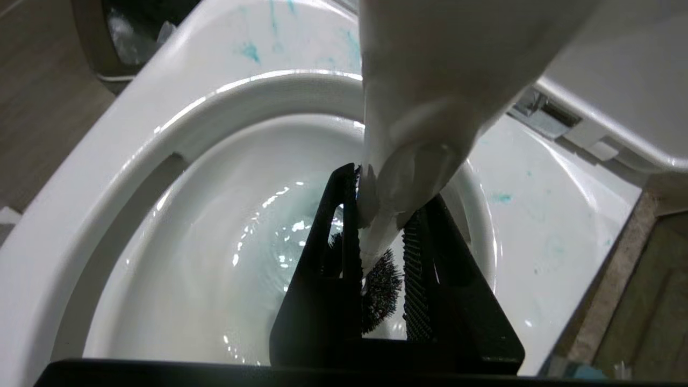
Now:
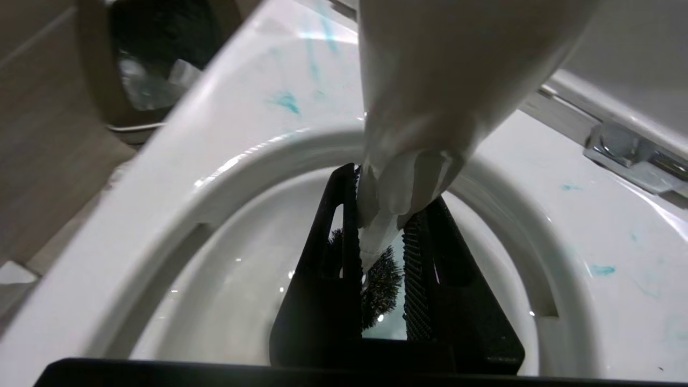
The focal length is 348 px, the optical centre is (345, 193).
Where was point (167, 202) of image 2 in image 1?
[146, 130]
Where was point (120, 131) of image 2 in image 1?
[109, 81]
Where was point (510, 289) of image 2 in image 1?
hidden
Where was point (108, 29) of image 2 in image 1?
out of view
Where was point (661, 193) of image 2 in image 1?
[555, 139]
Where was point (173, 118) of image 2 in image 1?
[153, 62]
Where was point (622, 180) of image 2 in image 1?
[527, 129]
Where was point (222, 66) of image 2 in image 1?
[196, 21]
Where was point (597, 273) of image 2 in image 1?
[496, 200]
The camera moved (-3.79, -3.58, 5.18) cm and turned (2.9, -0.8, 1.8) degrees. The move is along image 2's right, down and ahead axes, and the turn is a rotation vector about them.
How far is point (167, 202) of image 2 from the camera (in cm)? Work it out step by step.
In image 1: (146, 130)
Lens distortion: small
Without the rotation = (146, 130) rotated by (-2.9, 0.8, -1.8) degrees = (152, 155)
Disparity in y = 155 − 202 = -47 px
Pixels from centre = 155 − 193 = -38 px
Depth = (focal length × move down − pixels from centre × move ahead) ÷ disparity = (348 × (-3.58) − (-38) × 5.18) ÷ (-47) = (-1245.84 − (-196.84)) ÷ (-47) = -1049 ÷ (-47) = 22.3 cm
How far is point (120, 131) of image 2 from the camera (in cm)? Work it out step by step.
In image 1: (109, 81)
Lens distortion: small
Without the rotation = (109, 81) rotated by (-2.9, 0.8, -1.8) degrees = (116, 108)
Disparity in y = 108 − 131 = -23 px
Pixels from centre = 108 − 193 = -85 px
Depth = (focal length × move down − pixels from centre × move ahead) ÷ disparity = (348 × (-3.58) − (-85) × 5.18) ÷ (-23) = (-1245.84 − (-440.3)) ÷ (-23) = -805.54 ÷ (-23) = 35.0 cm
